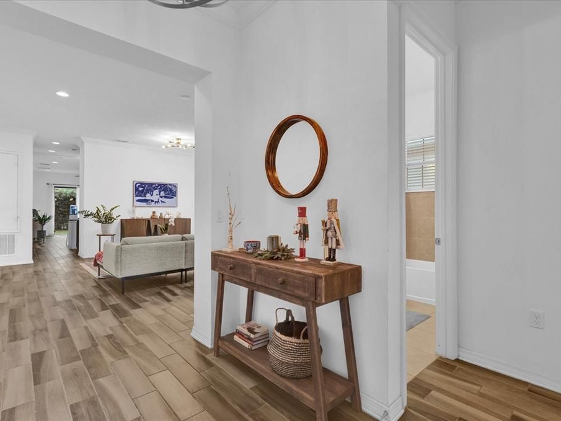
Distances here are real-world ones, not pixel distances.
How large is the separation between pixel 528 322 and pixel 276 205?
1884mm

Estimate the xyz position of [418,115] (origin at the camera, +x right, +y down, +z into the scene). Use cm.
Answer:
(187, -129, 411)

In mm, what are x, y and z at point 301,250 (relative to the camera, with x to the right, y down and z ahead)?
(133, 255, 1921)

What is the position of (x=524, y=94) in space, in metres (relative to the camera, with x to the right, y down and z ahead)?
(1.62, -0.77, 2.01)

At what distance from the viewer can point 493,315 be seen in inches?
85.2

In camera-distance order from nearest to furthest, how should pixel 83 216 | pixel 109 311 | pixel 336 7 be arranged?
1. pixel 336 7
2. pixel 109 311
3. pixel 83 216

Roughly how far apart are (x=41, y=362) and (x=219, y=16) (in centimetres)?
310

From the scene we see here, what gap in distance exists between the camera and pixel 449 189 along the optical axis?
231 cm

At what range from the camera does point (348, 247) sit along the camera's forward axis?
1850mm

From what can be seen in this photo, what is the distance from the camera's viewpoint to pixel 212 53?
102 inches

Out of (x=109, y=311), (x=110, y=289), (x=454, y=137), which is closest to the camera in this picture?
(x=454, y=137)

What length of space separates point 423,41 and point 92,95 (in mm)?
4293

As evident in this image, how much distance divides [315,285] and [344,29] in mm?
1556

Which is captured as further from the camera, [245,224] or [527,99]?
[245,224]

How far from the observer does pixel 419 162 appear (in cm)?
413

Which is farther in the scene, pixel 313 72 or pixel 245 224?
pixel 245 224

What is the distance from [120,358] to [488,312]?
2773 millimetres

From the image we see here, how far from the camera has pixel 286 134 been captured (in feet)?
7.53

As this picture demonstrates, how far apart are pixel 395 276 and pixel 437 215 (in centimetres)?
95

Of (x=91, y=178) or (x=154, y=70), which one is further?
(x=91, y=178)

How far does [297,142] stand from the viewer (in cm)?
221

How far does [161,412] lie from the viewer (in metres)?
1.73

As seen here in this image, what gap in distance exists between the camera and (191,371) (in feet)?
7.12
